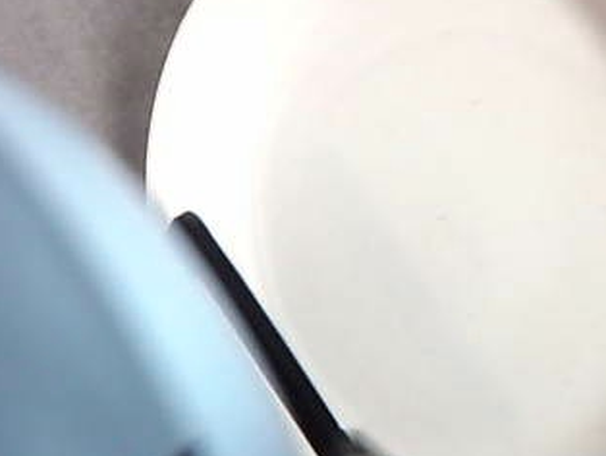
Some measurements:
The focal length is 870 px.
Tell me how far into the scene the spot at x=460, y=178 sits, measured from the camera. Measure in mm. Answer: 235
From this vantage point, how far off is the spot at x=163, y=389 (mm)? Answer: 129
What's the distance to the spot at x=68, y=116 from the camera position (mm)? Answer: 332
